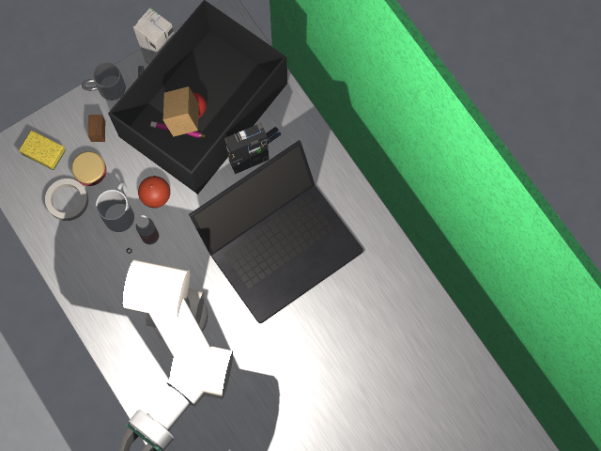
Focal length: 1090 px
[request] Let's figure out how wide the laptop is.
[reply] 0.32 metres
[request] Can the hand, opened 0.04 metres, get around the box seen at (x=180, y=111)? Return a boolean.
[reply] false
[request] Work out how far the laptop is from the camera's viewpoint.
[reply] 2.75 metres
